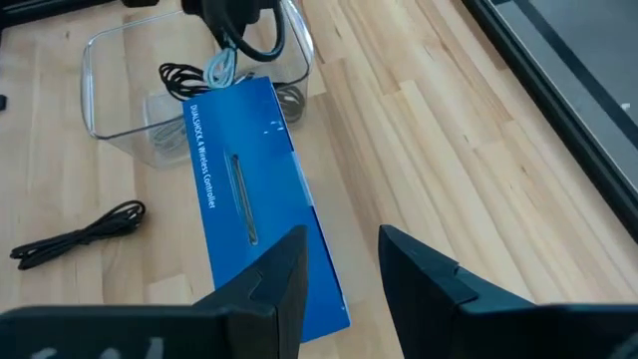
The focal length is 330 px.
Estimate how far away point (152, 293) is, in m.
0.347
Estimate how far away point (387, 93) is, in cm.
43.7
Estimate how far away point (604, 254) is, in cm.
34.0
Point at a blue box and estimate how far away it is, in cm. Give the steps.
Location: (255, 199)
Edge pixels: (205, 233), (311, 199)
Span in pixels = sqrt((311 - 205)**2 + (233 - 199)**2) = 111 px
Physical span ~ 6.4 cm
Depth = focal length * physical span / span in pixels = 330 * 6.4 / 111 = 19.0 cm
